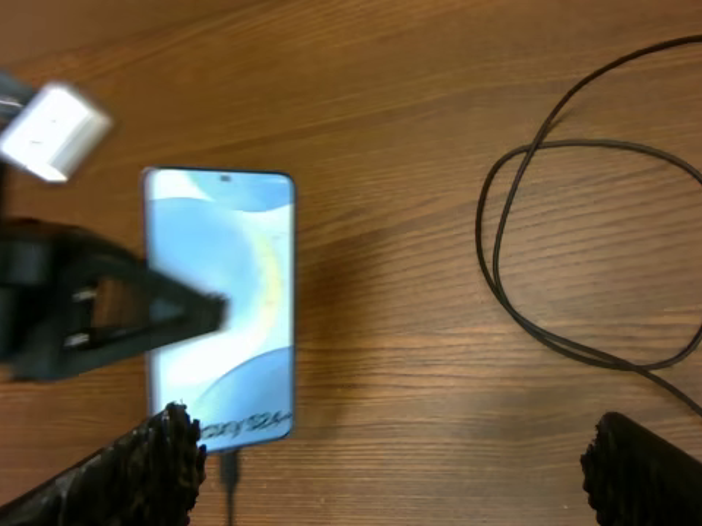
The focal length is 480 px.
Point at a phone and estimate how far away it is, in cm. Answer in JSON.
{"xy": [220, 211], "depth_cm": 24.9}
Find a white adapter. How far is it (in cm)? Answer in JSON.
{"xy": [53, 132], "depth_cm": 19.3}
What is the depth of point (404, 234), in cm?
42.9
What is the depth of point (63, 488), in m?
0.061
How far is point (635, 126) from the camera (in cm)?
40.3
